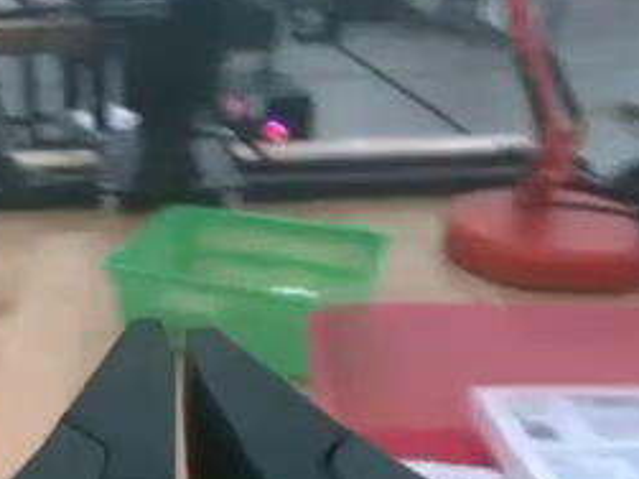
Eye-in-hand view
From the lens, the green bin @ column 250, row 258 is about 565 mm away.
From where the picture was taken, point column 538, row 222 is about 652 mm away.
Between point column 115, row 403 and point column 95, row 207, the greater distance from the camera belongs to point column 95, row 207.
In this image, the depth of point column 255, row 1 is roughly 561 mm.
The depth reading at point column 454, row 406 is 438 mm.
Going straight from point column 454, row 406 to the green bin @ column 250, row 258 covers 183 mm.
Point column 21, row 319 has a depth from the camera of 520 mm.
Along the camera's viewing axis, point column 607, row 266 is 610 mm out.
